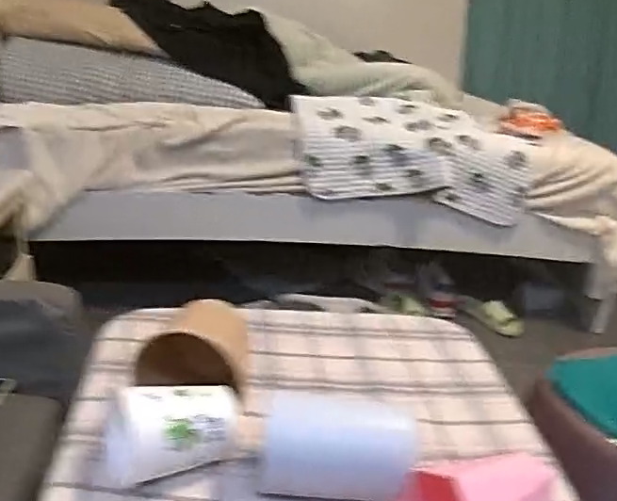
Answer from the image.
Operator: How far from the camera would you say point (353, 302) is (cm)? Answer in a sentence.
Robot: Its depth is about 158 centimeters.
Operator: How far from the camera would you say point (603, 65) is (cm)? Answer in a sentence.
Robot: Its depth is about 305 centimeters.
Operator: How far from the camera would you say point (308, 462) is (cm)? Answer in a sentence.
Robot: Its depth is about 34 centimeters.
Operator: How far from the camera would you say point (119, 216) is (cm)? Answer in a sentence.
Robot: Its depth is about 147 centimeters.
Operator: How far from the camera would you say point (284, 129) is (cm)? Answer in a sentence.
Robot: Its depth is about 151 centimeters.
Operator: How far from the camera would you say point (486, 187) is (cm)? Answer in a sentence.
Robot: Its depth is about 157 centimeters.
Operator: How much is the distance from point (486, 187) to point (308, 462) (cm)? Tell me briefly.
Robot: Around 136 centimeters.
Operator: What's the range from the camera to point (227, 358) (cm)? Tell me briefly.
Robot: 41 centimeters or so.
